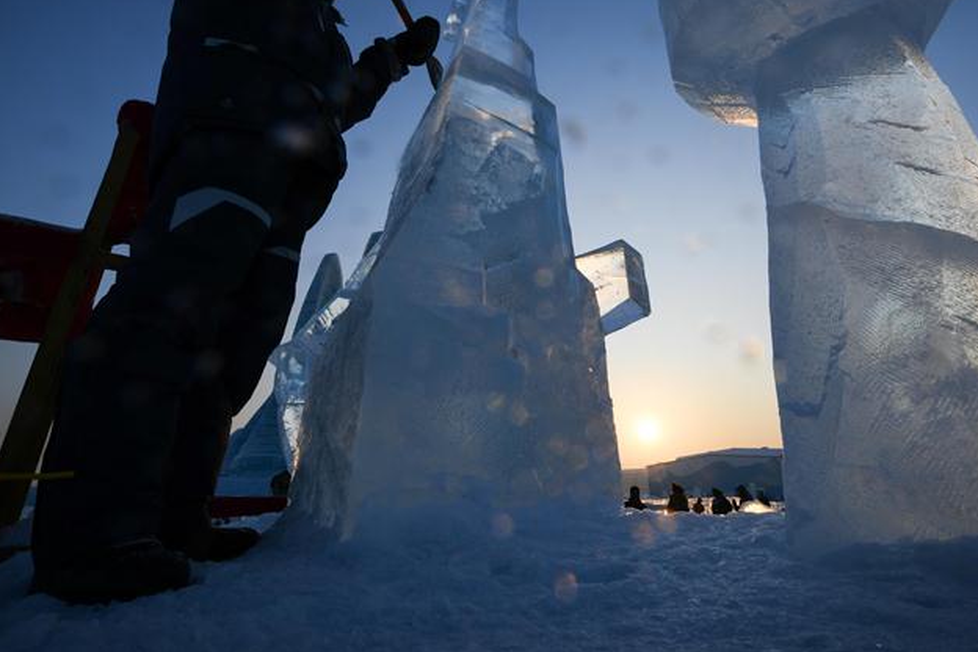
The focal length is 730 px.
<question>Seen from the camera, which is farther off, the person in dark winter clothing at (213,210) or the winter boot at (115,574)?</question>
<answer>the person in dark winter clothing</answer>
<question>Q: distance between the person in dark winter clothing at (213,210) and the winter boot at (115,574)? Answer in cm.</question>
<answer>about 66.3 centimetres</answer>
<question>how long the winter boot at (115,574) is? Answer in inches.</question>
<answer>about 10.2 inches</answer>
